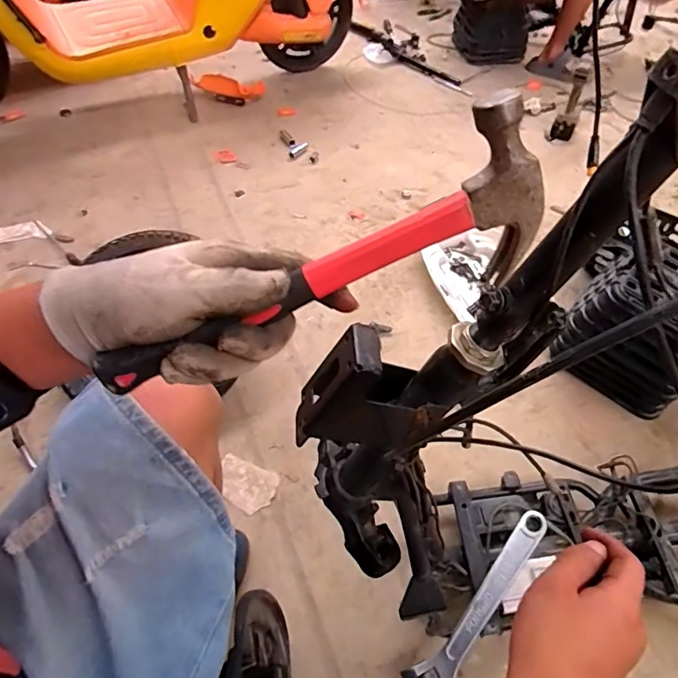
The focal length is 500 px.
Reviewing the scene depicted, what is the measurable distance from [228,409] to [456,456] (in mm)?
484

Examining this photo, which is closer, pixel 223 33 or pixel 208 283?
pixel 208 283

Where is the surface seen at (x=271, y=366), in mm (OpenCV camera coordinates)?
(-147, 62, 1131)

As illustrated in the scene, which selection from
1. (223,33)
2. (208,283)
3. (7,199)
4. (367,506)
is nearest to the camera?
(208,283)

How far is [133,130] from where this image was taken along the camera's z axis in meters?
1.886

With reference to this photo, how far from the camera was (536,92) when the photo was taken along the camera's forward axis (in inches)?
90.26

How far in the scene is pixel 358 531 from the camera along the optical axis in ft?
1.767

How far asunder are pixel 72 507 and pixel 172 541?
0.293 feet

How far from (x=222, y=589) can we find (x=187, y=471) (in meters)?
0.137

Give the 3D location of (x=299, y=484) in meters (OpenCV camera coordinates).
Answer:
(-0.072, 0.277, 0.953)

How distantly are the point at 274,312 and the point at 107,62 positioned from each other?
180.0 cm

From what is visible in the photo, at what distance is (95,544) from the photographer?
1.437ft

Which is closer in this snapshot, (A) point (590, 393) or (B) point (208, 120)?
(A) point (590, 393)

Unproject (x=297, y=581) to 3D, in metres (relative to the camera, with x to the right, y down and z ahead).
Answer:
(-0.067, 0.408, 0.839)

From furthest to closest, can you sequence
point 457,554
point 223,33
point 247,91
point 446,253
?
point 247,91
point 223,33
point 446,253
point 457,554

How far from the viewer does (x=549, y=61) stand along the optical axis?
7.775 feet

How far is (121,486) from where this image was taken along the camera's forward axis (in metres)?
0.447

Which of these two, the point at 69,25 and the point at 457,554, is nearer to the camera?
the point at 457,554

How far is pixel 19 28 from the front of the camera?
1511mm

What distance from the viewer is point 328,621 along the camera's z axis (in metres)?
0.798

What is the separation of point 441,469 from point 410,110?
5.464ft

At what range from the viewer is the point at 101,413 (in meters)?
0.463

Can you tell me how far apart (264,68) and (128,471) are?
90.61 inches
